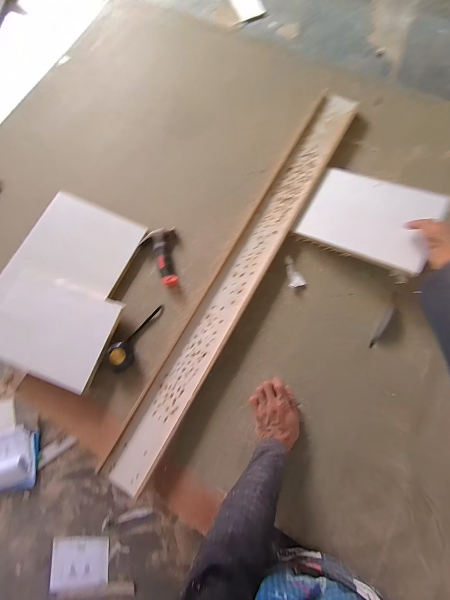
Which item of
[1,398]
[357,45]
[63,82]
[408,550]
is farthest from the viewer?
[357,45]

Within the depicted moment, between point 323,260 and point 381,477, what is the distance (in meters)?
0.498

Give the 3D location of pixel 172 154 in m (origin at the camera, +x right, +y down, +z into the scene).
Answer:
(-0.158, -0.440, 0.715)

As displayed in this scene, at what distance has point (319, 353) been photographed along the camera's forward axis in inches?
22.70

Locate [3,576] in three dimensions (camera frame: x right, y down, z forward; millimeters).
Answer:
(-1027, 1285, 1099)

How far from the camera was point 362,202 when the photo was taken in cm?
61.9

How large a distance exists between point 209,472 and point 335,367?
375mm

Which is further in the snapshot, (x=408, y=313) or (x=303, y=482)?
(x=408, y=313)

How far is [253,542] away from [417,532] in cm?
38.9

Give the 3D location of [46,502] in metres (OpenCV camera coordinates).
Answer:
(-0.888, 1.007, 1.176)

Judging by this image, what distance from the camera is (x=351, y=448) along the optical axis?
0.526m

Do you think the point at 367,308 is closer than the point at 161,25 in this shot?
Yes

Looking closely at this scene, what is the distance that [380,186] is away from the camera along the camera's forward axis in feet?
1.999

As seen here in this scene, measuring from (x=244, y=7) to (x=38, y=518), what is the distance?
132.07 inches

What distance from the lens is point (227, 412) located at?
21.67 inches

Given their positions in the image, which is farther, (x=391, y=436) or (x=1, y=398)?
(x=1, y=398)

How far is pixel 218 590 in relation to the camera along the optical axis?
286mm

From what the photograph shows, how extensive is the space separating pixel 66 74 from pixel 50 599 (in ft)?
7.085

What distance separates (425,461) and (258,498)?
1.252ft

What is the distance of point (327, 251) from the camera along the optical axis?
23.90 inches

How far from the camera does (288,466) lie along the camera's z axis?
493 mm

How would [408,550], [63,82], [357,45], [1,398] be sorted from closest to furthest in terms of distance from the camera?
1. [408,550]
2. [63,82]
3. [1,398]
4. [357,45]

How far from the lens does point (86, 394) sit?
550 mm
